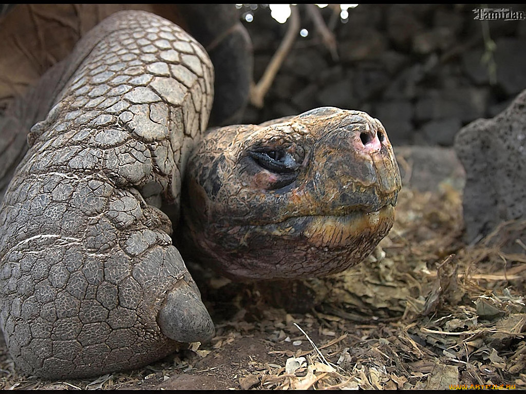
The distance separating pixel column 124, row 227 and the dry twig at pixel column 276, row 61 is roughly 77.8cm.
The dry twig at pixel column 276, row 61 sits 106.8cm from the camera.
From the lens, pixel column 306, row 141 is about 32.8cm away.
